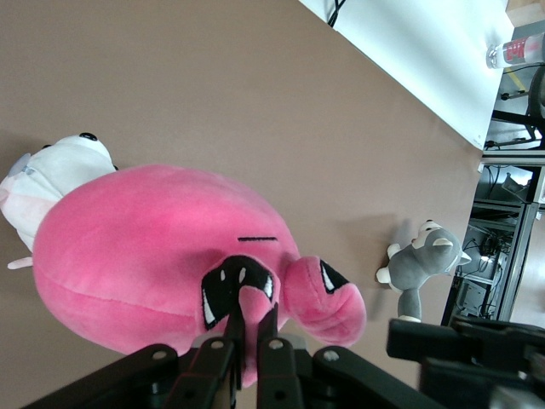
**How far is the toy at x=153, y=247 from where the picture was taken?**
Roughly 174 mm from the viewpoint.

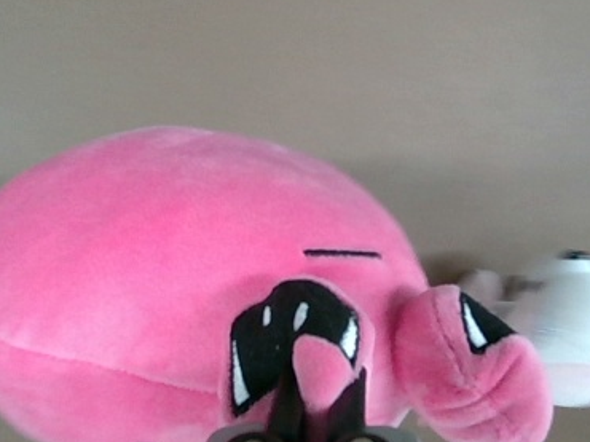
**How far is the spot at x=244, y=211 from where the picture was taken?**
Roughly 191 mm from the viewpoint.

